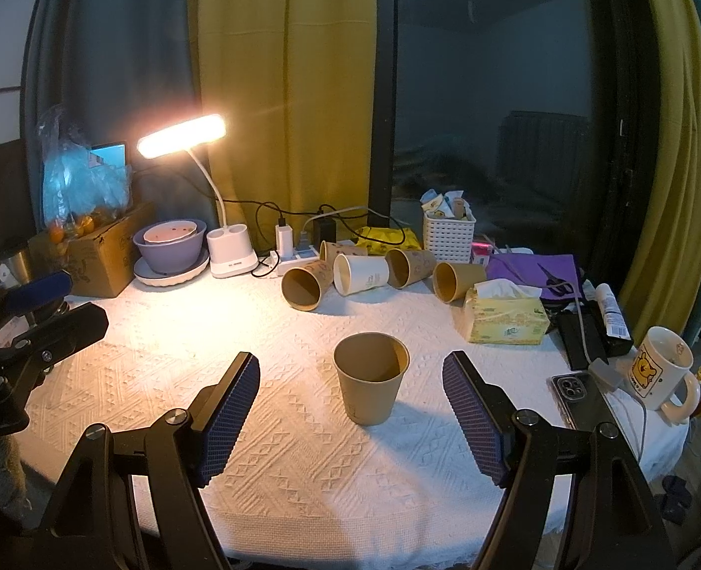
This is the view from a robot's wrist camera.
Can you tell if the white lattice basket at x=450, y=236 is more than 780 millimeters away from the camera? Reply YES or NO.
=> NO.
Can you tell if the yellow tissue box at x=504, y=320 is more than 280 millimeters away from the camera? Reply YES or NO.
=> YES.
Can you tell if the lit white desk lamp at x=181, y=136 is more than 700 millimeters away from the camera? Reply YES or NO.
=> NO.
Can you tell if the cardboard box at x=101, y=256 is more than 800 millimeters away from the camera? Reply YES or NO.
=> NO.
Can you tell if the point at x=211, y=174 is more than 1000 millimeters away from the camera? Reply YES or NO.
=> NO.
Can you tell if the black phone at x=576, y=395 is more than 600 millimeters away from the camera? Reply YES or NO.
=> NO.
